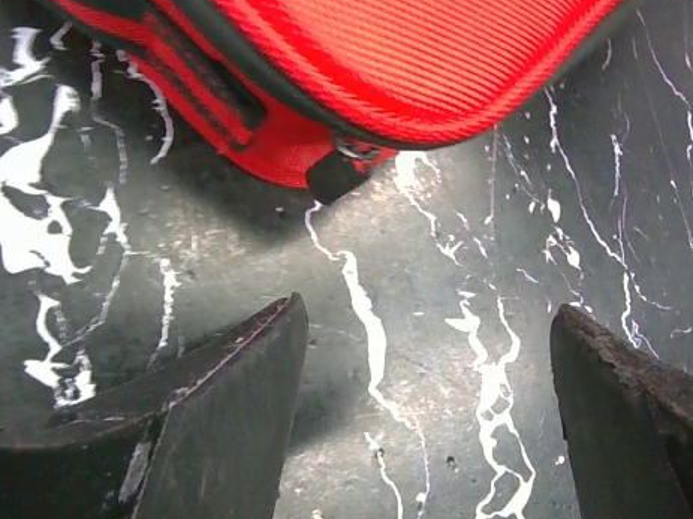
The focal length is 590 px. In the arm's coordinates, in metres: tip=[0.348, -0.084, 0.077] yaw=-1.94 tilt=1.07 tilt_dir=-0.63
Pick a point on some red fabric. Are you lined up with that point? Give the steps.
Red fabric: pixel (421, 5)
Where the gripper would land if lowered straight down: (352, 320)
Gap right in the image ≈ -0.018 m, ignoring height (the point only appears right of the landing spot because of the viewpoint)
Gap up in the image ≈ 0.061 m
Image right, in the arm's axes = (cos(yaw), sin(yaw)) = (cos(-1.94), sin(-1.94)) = (-0.361, -0.933)
Image up, in the arm's axes = (-sin(yaw), cos(yaw)) = (0.933, -0.361)
Move = gap right · image right + gap up · image up = -0.018 · (-0.361, -0.933) + 0.061 · (0.933, -0.361) = (0.063, -0.005) m
Goal = tip + move = (0.348, -0.084) + (0.063, -0.005) = (0.411, -0.089) m
Distance to move = √(0.063² + (-0.005)²) = 0.063 m
Lined up (within 0.02 m)? 0.063 ≥ 0.02, so no
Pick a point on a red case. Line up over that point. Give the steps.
Red case: pixel (328, 27)
Where the gripper would land if lowered straight down: (352, 320)
Gap right in the image ≈ -0.037 m
Gap up in the image ≈ 0.051 m
Image right, in the arm's axes = (cos(yaw), sin(yaw)) = (cos(-1.94), sin(-1.94)) = (-0.361, -0.933)
Image up, in the arm's axes = (-sin(yaw), cos(yaw)) = (0.933, -0.361)
Move = gap right · image right + gap up · image up = -0.037 · (-0.361, -0.933) + 0.051 · (0.933, -0.361) = (0.061, 0.016) m
Goal = tip + move = (0.348, -0.084) + (0.061, 0.016) = (0.409, -0.068) m
Distance to move = √(0.061² + 0.016²) = 0.063 m
Lined up to begin with (within 0.02 m)? 0.063 ≥ 0.02, so no
